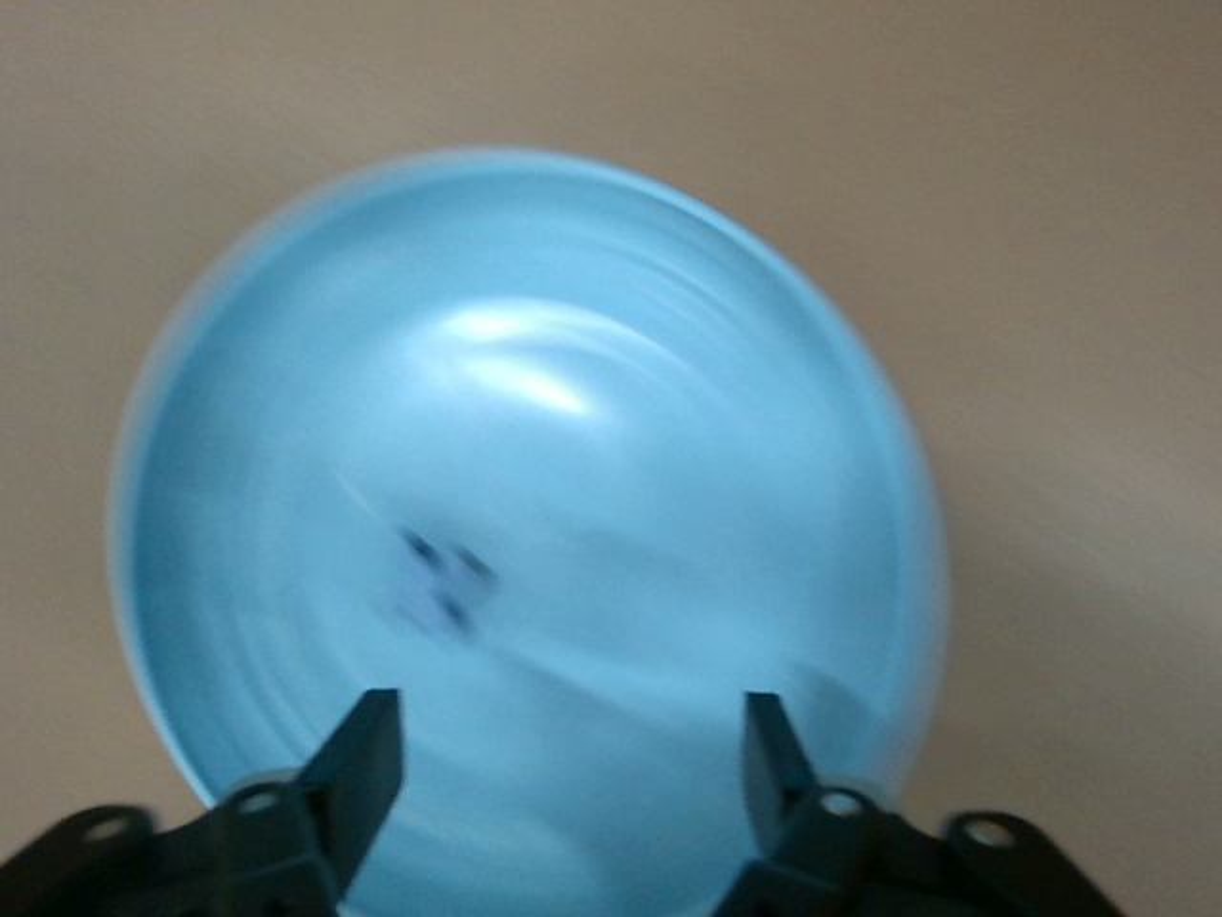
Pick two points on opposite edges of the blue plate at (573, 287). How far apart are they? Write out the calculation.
Physical span ≈ 21.1 cm
Opposite edges: (111, 533), (940, 533)
Span in the image = 940 - 111 = 829 px
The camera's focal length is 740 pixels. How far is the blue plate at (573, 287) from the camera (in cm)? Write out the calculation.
Depth = focal length · physical span / span in the image = 740 · 21.1 / 829 = 18.8 cm
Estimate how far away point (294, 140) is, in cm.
19.7
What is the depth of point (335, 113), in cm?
19.5
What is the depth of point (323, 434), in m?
0.195
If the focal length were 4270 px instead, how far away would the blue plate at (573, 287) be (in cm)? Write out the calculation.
Depth = focal length · physical span / span in the image = 4270 · 21.1 / 829 = 108.7 cm
